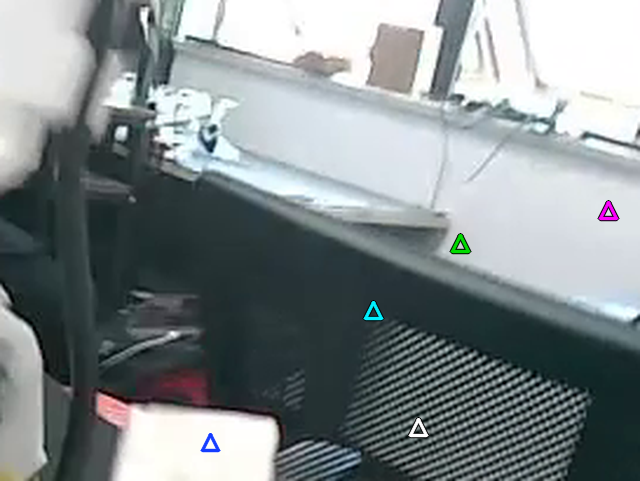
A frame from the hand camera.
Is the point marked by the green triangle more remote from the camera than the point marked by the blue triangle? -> yes
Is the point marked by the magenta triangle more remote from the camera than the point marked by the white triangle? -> yes
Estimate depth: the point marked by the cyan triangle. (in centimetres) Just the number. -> 59.3
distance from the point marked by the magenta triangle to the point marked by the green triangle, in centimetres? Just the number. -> 38.9
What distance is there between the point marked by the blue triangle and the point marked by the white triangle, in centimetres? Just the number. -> 47.8
